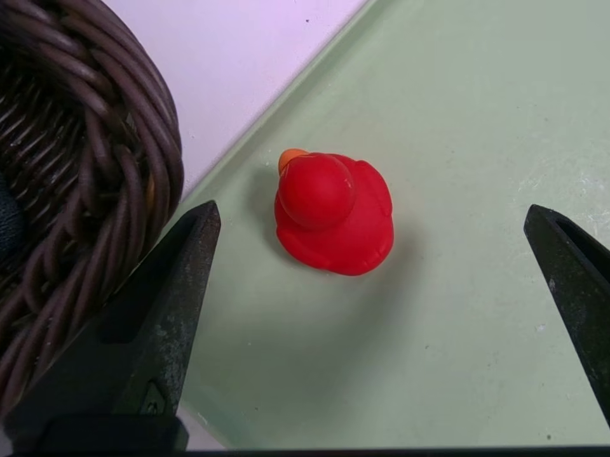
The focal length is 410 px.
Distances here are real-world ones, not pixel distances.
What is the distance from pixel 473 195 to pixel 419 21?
8.0 cm

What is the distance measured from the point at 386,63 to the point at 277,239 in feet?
0.294

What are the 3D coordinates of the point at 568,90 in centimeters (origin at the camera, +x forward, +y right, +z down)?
(16.9, 11.5, -6.1)

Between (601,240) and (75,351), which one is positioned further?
(601,240)

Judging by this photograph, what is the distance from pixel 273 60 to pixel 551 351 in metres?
0.175

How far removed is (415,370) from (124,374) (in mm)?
131

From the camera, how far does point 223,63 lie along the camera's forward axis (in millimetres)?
187

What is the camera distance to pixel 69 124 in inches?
6.99

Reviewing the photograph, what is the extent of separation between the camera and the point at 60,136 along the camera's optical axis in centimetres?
17.8

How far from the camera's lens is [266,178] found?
178mm

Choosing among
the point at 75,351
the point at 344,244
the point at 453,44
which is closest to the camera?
the point at 75,351

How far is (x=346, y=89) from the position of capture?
0.581 ft

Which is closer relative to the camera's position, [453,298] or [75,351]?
[75,351]

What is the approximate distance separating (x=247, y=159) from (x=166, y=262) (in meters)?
0.088

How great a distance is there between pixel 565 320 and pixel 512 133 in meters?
0.101

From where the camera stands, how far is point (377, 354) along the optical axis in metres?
0.170

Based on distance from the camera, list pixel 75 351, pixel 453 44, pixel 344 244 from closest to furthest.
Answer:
pixel 75 351
pixel 344 244
pixel 453 44

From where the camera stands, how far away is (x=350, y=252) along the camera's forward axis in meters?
0.154

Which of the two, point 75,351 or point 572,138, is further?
point 572,138

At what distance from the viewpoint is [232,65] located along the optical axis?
0.187 meters

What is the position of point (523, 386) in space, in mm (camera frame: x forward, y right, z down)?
(164, 93, 67)

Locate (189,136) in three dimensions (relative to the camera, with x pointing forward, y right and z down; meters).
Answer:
(0.187, -0.051, -0.041)

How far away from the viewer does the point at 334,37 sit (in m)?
0.171
